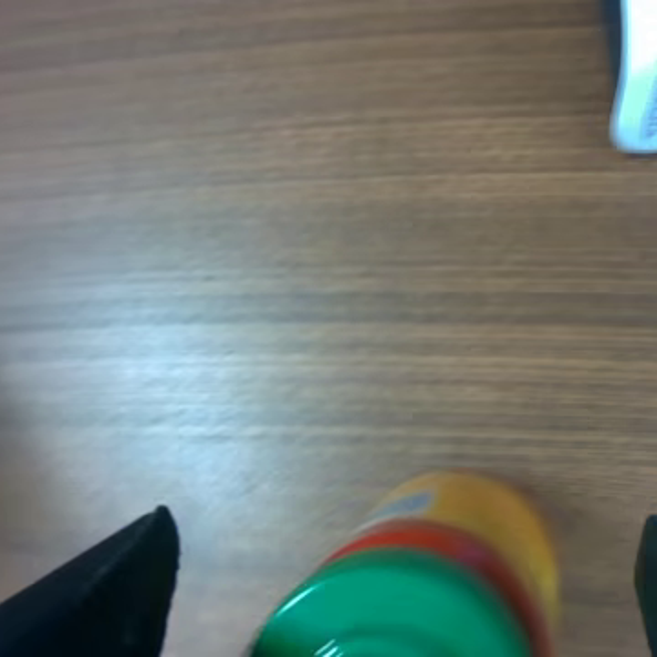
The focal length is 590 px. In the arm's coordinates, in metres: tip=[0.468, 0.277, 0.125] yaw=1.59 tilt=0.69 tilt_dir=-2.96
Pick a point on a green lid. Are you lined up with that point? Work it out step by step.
Green lid: pixel (389, 603)
Spot straight below the gripper: (405, 544)
Error right in the picture ≈ 0.001 m
Error up in the picture ≈ -0.005 m
Picture right, in the arm's axes = (cos(yaw), sin(yaw)) = (cos(1.59), sin(1.59)) = (-0.019, 1.000)
Picture up, in the arm's axes = (-sin(yaw), cos(yaw)) = (-1.000, -0.019)
Move = error right × picture right + error up × picture up = 0.001 × (-0.019, 1.000) + (-0.005) × (-1.000, -0.019) = (0.005, 0.001) m
Goal = tip + move = (0.468, 0.277) + (0.005, 0.001) = (0.473, 0.278) m
Distance to move = √(0.005² + 0.001²) = 0.005 m
Lined up (within 0.02 m)? 0.005 < 0.02, so yes
